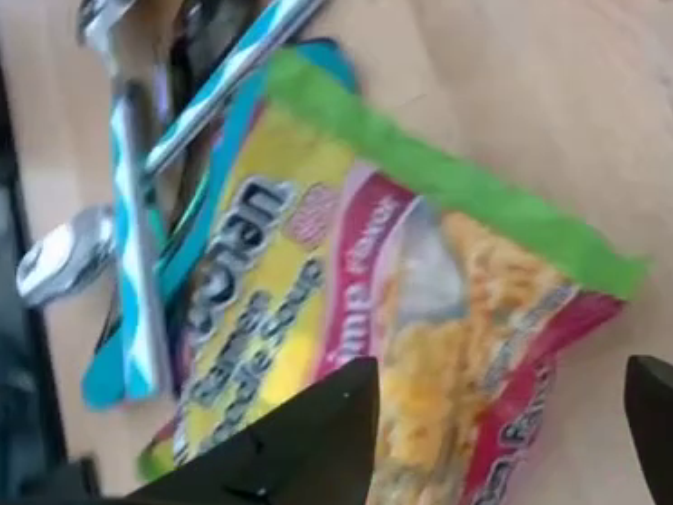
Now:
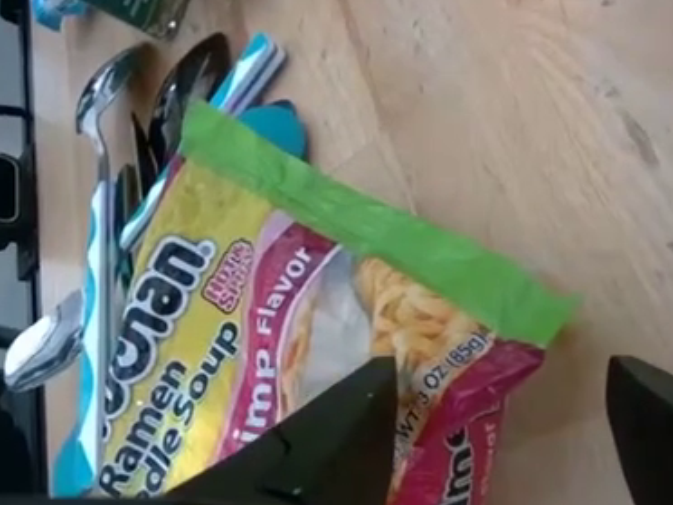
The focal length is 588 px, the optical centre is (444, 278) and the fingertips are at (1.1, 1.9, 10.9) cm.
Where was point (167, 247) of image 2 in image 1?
[248, 187]
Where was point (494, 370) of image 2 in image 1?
[580, 314]
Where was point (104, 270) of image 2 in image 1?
[133, 192]
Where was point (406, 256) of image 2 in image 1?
[487, 211]
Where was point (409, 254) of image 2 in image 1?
[490, 210]
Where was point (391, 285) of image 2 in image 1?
[480, 237]
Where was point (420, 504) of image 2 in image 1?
[505, 414]
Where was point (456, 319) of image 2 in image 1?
[545, 271]
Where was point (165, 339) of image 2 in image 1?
[248, 271]
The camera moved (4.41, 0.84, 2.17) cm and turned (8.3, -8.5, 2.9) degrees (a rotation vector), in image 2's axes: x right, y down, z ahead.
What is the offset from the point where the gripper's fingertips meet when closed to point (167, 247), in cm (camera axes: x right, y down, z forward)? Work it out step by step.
Match in image 1: (248, 187)
Lens distortion: small
Corrected for the turn = (248, 187) rotated by (-8.3, 8.5, -2.9) degrees = (341, 282)
Disparity in x = 341 - 167 = 174 px
Pixels from centre = 341 - 444 = -103 px
Depth = (focal length * move right - pixels from centre * move ahead) / disparity = (588 * 4.41 - (-103) * 2.17) / 174 = (2593.08 - (-223.51)) / 174 = 2816.59 / 174 = 16.2 cm
Right of the camera = (x - centre x) * depth / focal length = (167 - 444) * 16.2 / 588 = -7.6 cm
Down from the camera = (y - centre y) * depth / focal length = (247 - 278) * 16.2 / 588 = -0.9 cm
Offset = (right, down, depth) - fingertips = (-7.6, -0.9, 16.2) - (1.1, 1.9, 10.9) = (-8.7, -2.8, 5.3) cm
If I closed now, would that point be between the fingertips? no
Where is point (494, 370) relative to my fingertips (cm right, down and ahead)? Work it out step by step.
Match in image 1: (580, 314)
Lens distortion: small
Corrected for the turn = (580, 314) rotated by (-8.3, 8.5, -2.9) degrees = (684, 395)
Disparity in x = 684 - 494 = 190 px
Pixels from centre = 684 - 444 = 240 px
Depth = (focal length * move right - pixels from centre * move ahead) / disparity = (588 * 4.41 - 240 * 2.17) / 190 = (2593.08 - 520.8) / 190 = 2072.28 / 190 = 10.9 cm
Right of the camera = (x - centre x) * depth / focal length = (494 - 444) * 10.9 / 588 = 0.9 cm
Down from the camera = (y - centre y) * depth / focal length = (370 - 278) * 10.9 / 588 = 1.7 cm
Offset = (right, down, depth) - fingertips = (0.9, 1.7, 10.9) - (1.1, 1.9, 10.9) = (-0.2, -0.2, 0.0) cm
If I closed now, would that point be between the fingertips? yes
